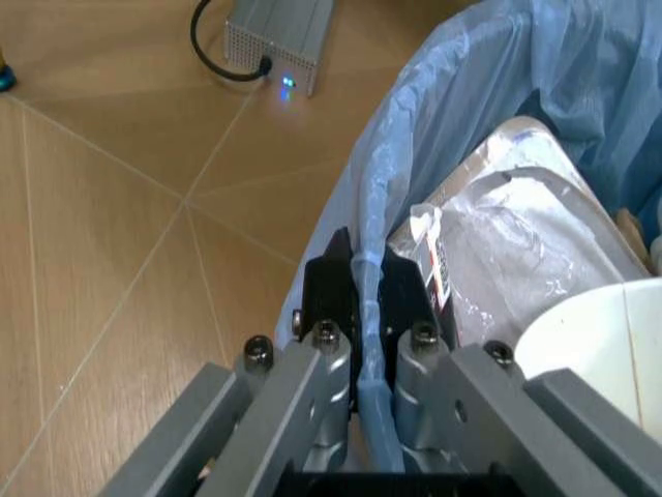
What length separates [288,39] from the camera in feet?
1.61

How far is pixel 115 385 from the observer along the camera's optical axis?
0.973 feet

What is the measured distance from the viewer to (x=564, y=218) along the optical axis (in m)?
0.16

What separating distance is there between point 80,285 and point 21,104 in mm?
195

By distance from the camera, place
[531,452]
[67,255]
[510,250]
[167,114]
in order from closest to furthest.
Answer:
[531,452] → [510,250] → [67,255] → [167,114]

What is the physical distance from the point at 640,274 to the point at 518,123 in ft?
0.26

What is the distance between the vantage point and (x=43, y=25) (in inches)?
17.01

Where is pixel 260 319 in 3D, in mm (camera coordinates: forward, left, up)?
(358, 73, -55)

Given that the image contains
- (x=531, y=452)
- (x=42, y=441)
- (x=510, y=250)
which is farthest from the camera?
(x=42, y=441)

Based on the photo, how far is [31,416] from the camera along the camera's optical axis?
0.27 m

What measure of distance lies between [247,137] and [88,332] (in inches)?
9.84

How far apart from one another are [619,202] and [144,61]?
52.2 cm

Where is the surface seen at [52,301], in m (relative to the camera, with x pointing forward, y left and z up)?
(0.308, 0.256, -0.036)

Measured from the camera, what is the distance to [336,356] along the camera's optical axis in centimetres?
9.1

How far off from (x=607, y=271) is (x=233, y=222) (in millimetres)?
341

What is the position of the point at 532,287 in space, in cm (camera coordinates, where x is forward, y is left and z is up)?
(15.9, -9.7, -1.3)

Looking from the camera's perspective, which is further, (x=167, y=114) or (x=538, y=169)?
(x=167, y=114)

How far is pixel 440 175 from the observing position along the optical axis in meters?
0.18

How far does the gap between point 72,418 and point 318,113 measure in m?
0.40

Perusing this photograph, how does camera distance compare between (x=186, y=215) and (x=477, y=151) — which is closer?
(x=477, y=151)

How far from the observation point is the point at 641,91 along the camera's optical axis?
167 mm

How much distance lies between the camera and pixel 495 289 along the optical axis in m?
0.16

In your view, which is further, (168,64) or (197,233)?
(168,64)
